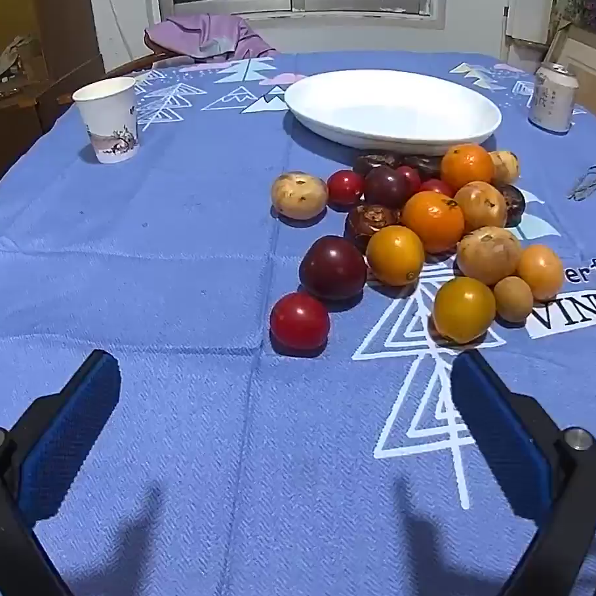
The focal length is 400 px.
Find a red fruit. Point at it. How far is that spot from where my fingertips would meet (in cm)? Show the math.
Where the fingertips would meet: pixel (283, 347), depth: about 13.1 cm
Red fruit: pixel (299, 322), depth: about 21.0 cm
Forward = object depth - fingertip depth = 21.0 - 13.1 = 7.9 cm
Right of the fingertips: about 0.8 cm
Down from the fingertips: about 0.7 cm
Straight-line distance = sqrt(forward^2 + right^2 + down^2) = sqrt(7.9^2 + 0.8^2 + 0.7^2) = 8.0 cm
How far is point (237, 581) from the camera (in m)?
0.12
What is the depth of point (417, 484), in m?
0.15
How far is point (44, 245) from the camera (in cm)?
30.0
